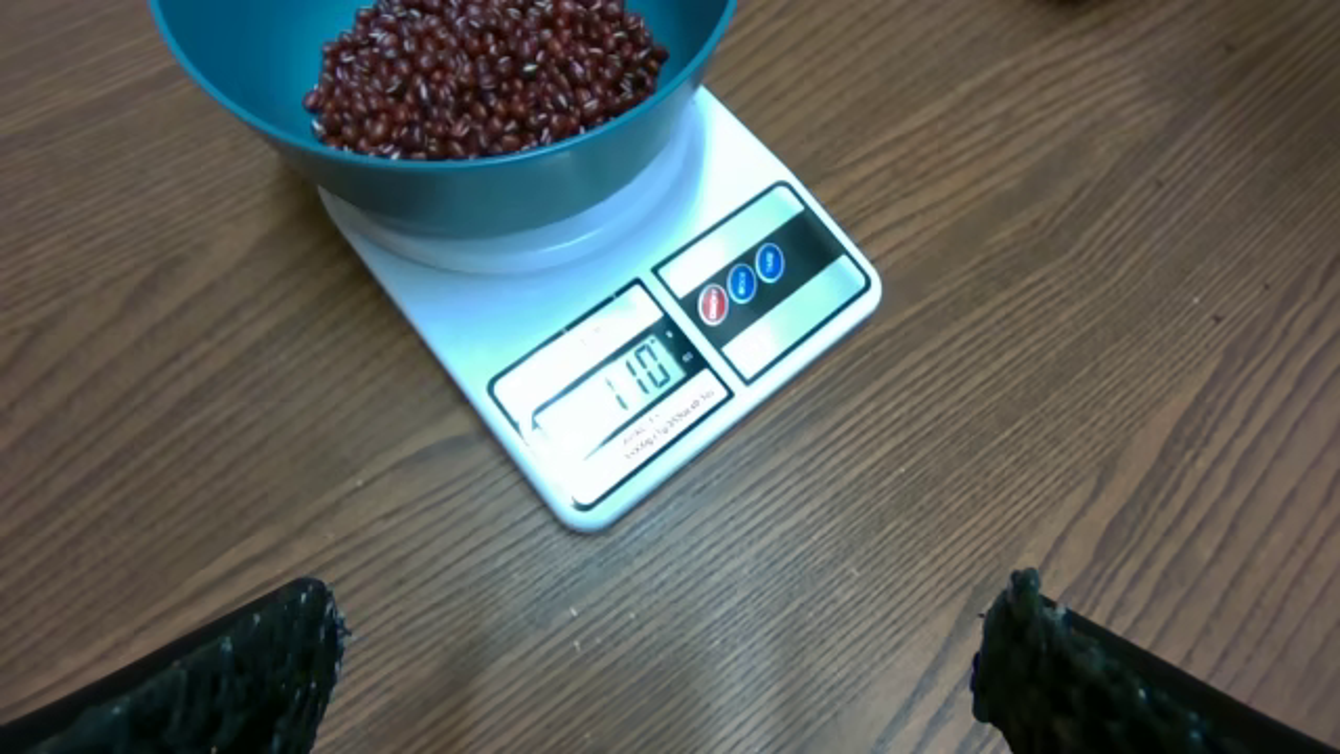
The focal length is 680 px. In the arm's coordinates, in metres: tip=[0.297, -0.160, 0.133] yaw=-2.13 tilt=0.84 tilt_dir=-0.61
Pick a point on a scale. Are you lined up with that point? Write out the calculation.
Scale: at (620, 323)
Going straight down, the gripper lands at: (644, 639)
Offset right in the picture ≈ -0.013 m
Offset up in the picture ≈ 0.105 m
Picture right, in the arm's axes = (cos(yaw), sin(yaw)) = (cos(-2.13), sin(-2.13)) = (-0.531, -0.848)
Picture up, in the arm's axes = (-sin(yaw), cos(yaw)) = (0.848, -0.531)
Move = offset right × picture right + offset up × picture up = -0.013 × (-0.531, -0.848) + 0.105 × (0.848, -0.531) = (0.096, -0.045) m
Goal = tip + move = (0.297, -0.160) + (0.096, -0.045) = (0.393, -0.205) m
Distance to move = √(0.096² + (-0.045)²) = 0.106 m
Lined up (within 0.02 m)? 0.106 ≥ 0.02, so no
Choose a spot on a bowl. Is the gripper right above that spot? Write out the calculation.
Bowl: at (243, 42)
Going straight down, the gripper lands at: (644, 639)
Offset right in the picture ≈ -0.130 m
Offset up in the picture ≈ 0.169 m
Picture right, in the arm's axes = (cos(yaw), sin(yaw)) = (cos(-2.13), sin(-2.13)) = (-0.531, -0.848)
Picture up, in the arm's axes = (-sin(yaw), cos(yaw)) = (0.848, -0.531)
Move = offset right × picture right + offset up × picture up = -0.130 × (-0.531, -0.848) + 0.169 × (0.848, -0.531) = (0.212, 0.021) m
Goal = tip + move = (0.297, -0.160) + (0.212, 0.021) = (0.509, -0.139) m
Distance to move = √(0.212² + 0.021²) = 0.213 m
Lined up (within 0.02 m)? 0.213 ≥ 0.02, so no
